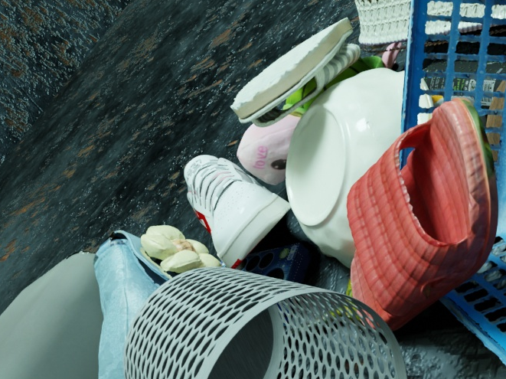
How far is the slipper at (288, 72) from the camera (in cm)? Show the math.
Opposite edges: (232, 110), (352, 26)
True size across the line of sight ≈ 15.0 cm
Size in pixels = √((352 - 232)² + (110 - 26)²) = 146 px
Focal length ≈ 700 px
Depth = focal length × true size / size in pixels = 700 × 15.0 / 146 = 71.9 cm
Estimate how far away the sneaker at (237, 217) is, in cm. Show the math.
Opposite edges: (185, 166), (263, 238)
True size across the line of sight ≈ 11.2 cm
Size in pixels = √((263 - 185)² + (238 - 166)²) = 106 px
Depth = focal length × true size / size in pixels = 700 × 11.2 / 106 = 74.0 cm
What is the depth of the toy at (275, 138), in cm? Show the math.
Opposite edges: (394, 43), (258, 179)
True size across the line of sight ≈ 22.6 cm
Size in pixels = √((394 - 258)² + (179 - 43)²) = 192 px
Depth = focal length × true size / size in pixels = 700 × 22.6 / 192 = 82.4 cm
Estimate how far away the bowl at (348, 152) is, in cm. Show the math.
Opposite edges: (391, 69), (322, 252)
True size across the line of sight ≈ 17.7 cm
Size in pixels = √((391 - 322)² + (252 - 69)²) = 196 px
Depth = focal length × true size / size in pixels = 700 × 17.7 / 196 = 63.2 cm
